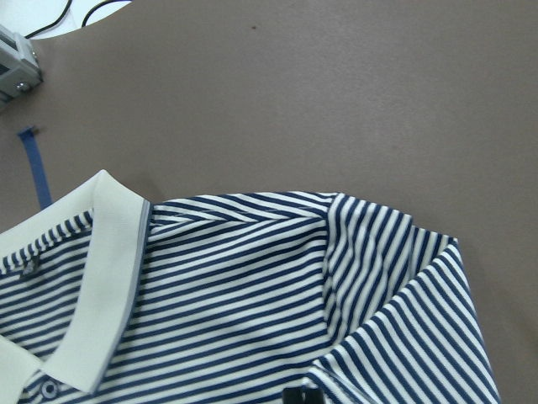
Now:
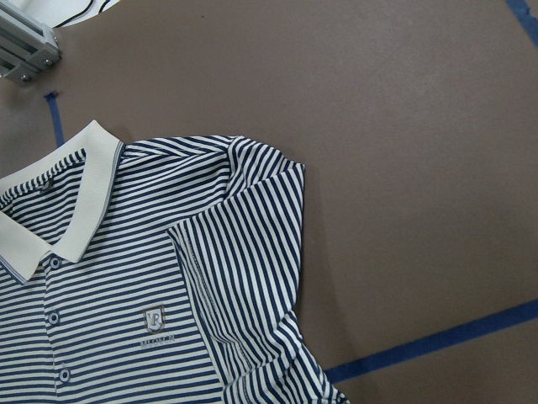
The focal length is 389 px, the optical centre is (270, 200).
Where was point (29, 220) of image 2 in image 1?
[2, 319]
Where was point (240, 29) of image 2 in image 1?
[315, 43]
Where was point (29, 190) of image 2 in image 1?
[0, 274]
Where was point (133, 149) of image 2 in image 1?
[166, 211]
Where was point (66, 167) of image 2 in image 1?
[61, 239]
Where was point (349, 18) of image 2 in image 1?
[476, 32]
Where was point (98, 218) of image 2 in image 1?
[120, 318]
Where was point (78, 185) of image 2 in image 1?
[82, 265]
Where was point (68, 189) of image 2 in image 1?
[65, 273]
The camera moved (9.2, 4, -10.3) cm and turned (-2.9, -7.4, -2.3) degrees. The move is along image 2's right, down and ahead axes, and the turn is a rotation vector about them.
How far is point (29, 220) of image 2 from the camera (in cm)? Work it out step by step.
Match in image 1: (2, 319)
Lens distortion: small
Corrected for the turn = (2, 319) rotated by (2.9, 7.4, 2.3) degrees = (70, 281)
Disparity in y = 281 - 220 = 61 px
Pixels from centre = 281 - 200 = 81 px
Depth = (focal length · move down - pixels from centre · move ahead) / disparity = (389 · 4 - 81 · (-10.3)) / 61 = (1556 - (-834.3)) / 61 = 2390.3 / 61 = 39.2 cm
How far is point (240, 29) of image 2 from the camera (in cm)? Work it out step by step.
Match in image 1: (315, 43)
Lens distortion: small
Corrected for the turn = (315, 43) rotated by (2.9, 7.4, 2.3) degrees = (376, 18)
Disparity in x = 376 - 240 = 136 px
Pixels from centre = 376 - 270 = 106 px
Depth = (focal length · move right - pixels from centre · move ahead) / disparity = (389 · 9.2 - 106 · (-10.3)) / 136 = (3578.8 - (-1091.8)) / 136 = 4670.6 / 136 = 34.3 cm
